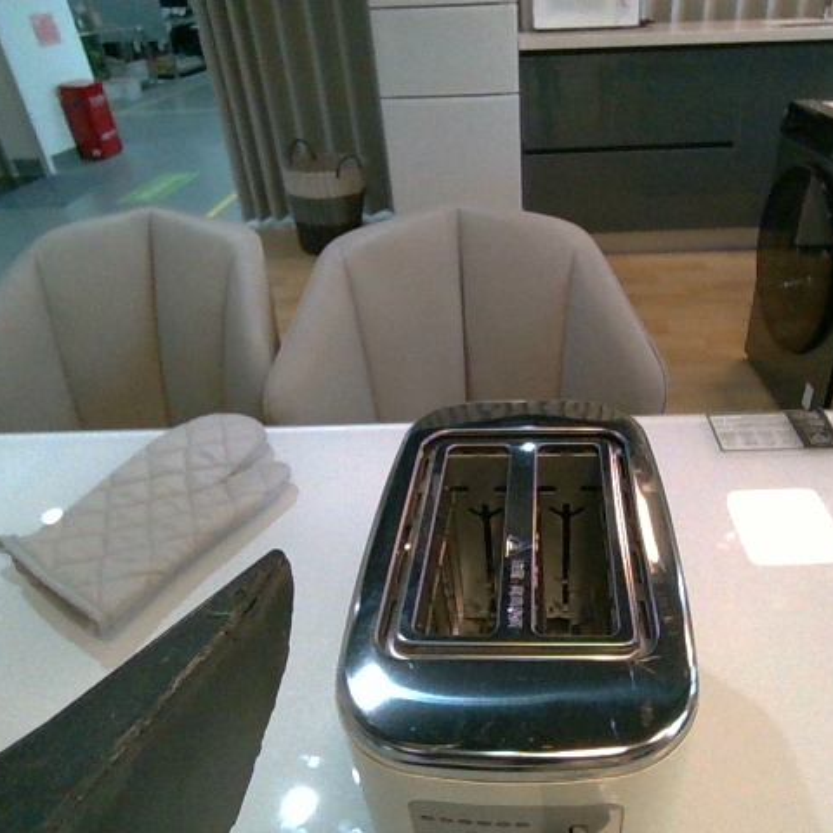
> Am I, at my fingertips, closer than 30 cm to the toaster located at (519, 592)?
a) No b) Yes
b
